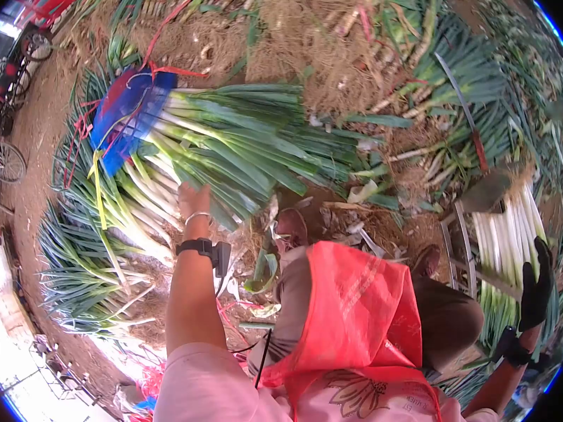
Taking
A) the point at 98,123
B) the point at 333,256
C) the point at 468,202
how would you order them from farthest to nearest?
the point at 468,202 > the point at 98,123 > the point at 333,256

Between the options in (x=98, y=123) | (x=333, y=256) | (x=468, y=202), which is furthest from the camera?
(x=468, y=202)

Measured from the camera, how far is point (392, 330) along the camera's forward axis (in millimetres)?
340

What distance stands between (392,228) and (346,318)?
0.546 meters

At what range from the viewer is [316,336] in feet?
0.514

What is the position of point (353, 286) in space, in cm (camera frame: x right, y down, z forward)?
(9.9, 10.3, 27.3)

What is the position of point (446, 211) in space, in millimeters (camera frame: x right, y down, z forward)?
(635, 9, 654)

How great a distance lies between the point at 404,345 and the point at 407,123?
2.130ft

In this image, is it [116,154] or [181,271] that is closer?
[181,271]

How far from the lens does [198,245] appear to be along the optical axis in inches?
14.19

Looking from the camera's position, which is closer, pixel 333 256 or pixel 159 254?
pixel 333 256

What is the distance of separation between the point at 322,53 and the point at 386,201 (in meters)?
0.507

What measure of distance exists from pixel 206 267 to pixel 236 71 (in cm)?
67.0

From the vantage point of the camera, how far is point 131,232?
687mm

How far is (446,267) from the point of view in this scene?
27.08 inches

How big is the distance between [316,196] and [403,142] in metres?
0.353

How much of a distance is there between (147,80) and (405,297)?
37.05 inches

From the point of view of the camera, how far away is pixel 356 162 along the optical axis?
664 mm

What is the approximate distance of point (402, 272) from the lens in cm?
29.6

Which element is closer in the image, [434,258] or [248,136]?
[248,136]

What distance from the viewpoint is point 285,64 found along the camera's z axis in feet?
1.668

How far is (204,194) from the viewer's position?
456 millimetres

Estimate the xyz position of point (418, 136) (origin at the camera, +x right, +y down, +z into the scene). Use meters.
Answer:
(0.473, -0.248, 0.604)
